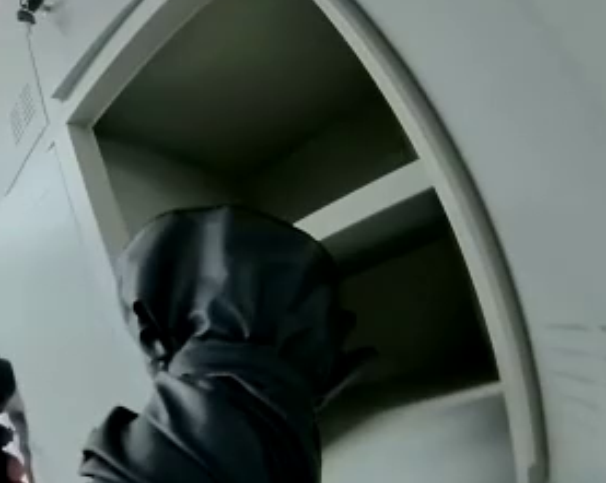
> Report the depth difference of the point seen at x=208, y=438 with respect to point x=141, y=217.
-26.4 cm
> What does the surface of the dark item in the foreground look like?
Slightly shiny, with folds and creases
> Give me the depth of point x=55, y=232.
29.4 cm
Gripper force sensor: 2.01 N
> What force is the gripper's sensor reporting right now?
2.01 N
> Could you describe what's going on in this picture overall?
A bunched-up black item that looks like fabric or a bag is in front of an open, pale shelving unit. The shelf spaces behind it are dark and look empty, and the view is tilted, with the unit's edges appearing curved. Pale, plain surfaces surround the opening.
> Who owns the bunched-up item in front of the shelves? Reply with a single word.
Unknown
